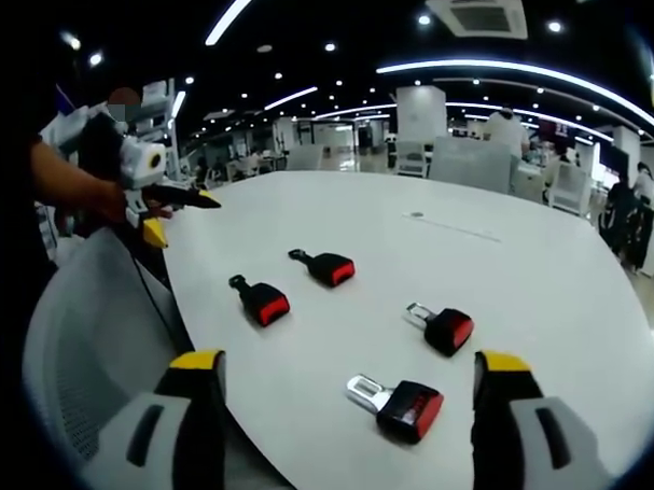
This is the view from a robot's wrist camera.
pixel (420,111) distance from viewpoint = 4.336m.
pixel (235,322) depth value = 0.289m.
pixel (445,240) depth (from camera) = 0.448m.
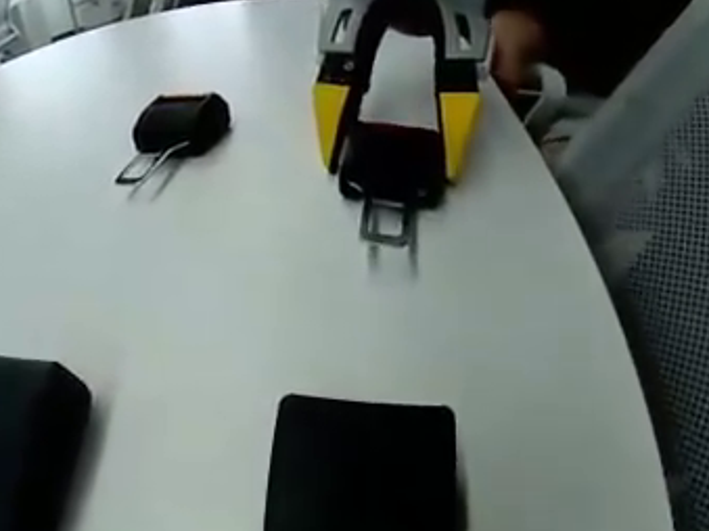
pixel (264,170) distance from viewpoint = 0.236m.
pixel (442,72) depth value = 0.224m.
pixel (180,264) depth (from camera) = 0.187m.
